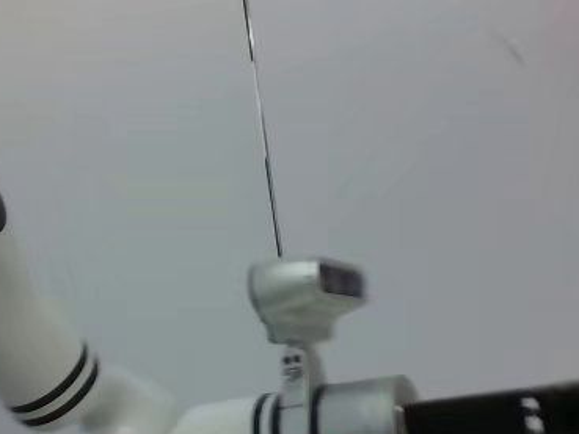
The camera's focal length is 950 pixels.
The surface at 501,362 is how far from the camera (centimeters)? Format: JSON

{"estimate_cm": 88.7}

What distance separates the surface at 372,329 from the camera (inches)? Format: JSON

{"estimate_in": 34.7}

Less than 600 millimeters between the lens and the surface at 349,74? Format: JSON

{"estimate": false}

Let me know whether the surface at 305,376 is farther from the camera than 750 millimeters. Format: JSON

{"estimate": false}

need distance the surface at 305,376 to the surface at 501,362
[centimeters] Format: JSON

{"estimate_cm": 37.5}

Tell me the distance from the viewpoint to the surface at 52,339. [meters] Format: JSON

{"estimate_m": 0.545}

